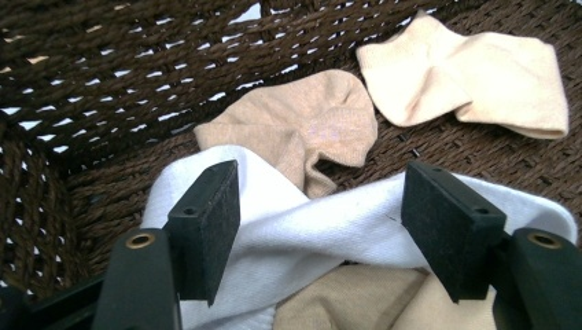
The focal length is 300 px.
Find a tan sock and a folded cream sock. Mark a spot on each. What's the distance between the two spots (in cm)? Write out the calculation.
Tan sock: pixel (357, 304), depth ≈ 12.9 cm
Folded cream sock: pixel (472, 76), depth ≈ 18.1 cm
Difference across the image ≈ 14.1 cm
Depth difference = 18.1 - 12.9 = 5.2 cm
Total distance = √(difference across the image² + depth difference²) = √(14.1² + 5.2²) = 15.0 cm
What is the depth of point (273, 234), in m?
0.10
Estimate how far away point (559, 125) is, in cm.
15.9
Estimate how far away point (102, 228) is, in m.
0.16
